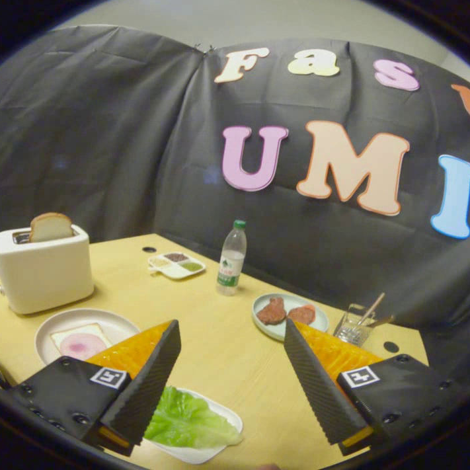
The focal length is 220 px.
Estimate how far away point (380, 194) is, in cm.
56.6
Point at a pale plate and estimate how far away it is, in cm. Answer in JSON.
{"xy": [271, 329], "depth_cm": 45.5}
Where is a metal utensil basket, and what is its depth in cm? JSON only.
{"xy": [355, 327], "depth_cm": 39.2}
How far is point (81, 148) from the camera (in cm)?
65.7
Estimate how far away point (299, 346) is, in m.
0.11
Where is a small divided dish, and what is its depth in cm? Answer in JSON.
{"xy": [176, 263], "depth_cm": 68.0}
